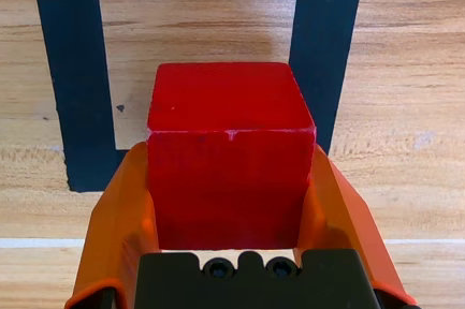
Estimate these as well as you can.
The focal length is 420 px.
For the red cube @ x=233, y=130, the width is 4.1 cm.
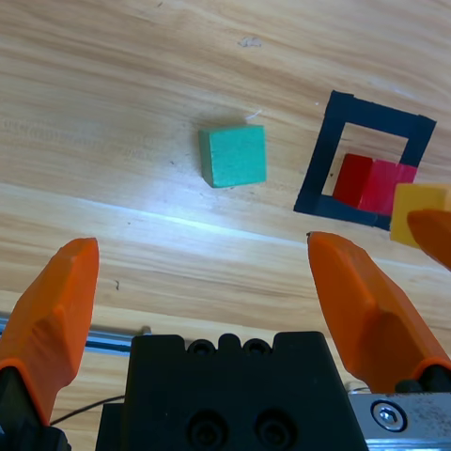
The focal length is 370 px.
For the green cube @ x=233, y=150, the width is 4.7 cm.
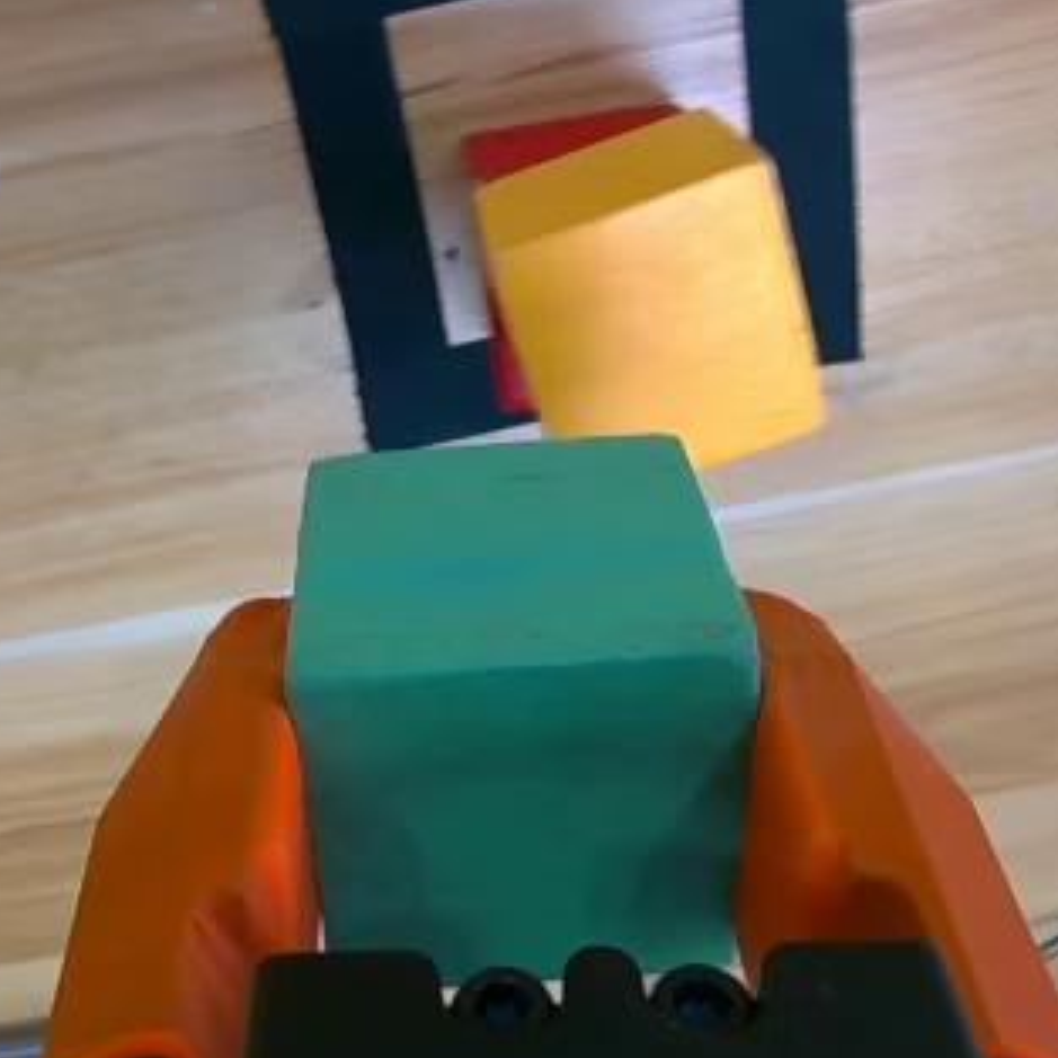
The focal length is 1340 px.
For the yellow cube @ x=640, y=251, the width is 3.8 cm.
